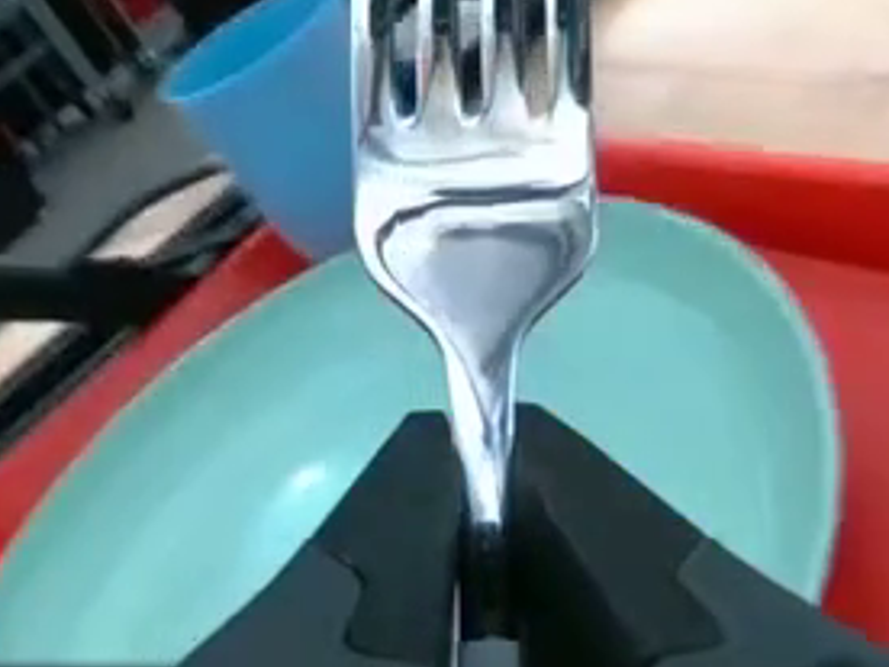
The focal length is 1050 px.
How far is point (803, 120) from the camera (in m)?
0.341
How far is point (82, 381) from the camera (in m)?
0.438
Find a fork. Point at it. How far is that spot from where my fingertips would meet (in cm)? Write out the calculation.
Where the fingertips would meet: pixel (458, 452), depth ~ 10.9 cm
Fork: pixel (468, 169), depth ~ 10.5 cm
Ahead = object depth - fingertip depth = 10.5 - 10.9 = -0.4 cm
Right of the fingertips ~ 0.1 cm
Down from the fingertips ~ -2.9 cm
Total distance = sqrt(ahead**2 + right**2 + down**2) = sqrt((-0.4)**2 + 0.1**2 + (-2.9)**2) = 2.9 cm
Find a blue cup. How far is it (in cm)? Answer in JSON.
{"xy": [262, 78], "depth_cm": 35.3}
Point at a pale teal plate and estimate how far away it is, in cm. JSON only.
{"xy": [668, 359], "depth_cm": 27.0}
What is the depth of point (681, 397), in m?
0.260
